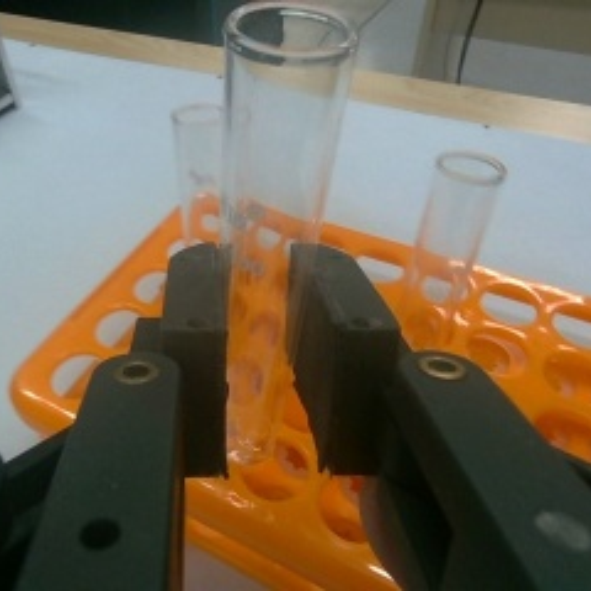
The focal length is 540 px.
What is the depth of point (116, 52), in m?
0.527
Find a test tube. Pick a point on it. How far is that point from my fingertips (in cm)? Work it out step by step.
Where the fingertips would meet: pixel (260, 326), depth ~ 11.2 cm
Test tube: pixel (471, 173), depth ~ 11.9 cm
Ahead = object depth - fingertip depth = 11.9 - 11.2 = 0.7 cm
Right of the fingertips ~ 4.7 cm
Down from the fingertips ~ -3.4 cm
Total distance = sqrt(ahead**2 + right**2 + down**2) = sqrt(0.7**2 + 4.7**2 + (-3.4)**2) = 5.8 cm
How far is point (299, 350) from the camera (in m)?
0.091
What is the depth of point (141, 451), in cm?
5.9
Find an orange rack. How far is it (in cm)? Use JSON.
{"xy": [589, 363], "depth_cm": 16.0}
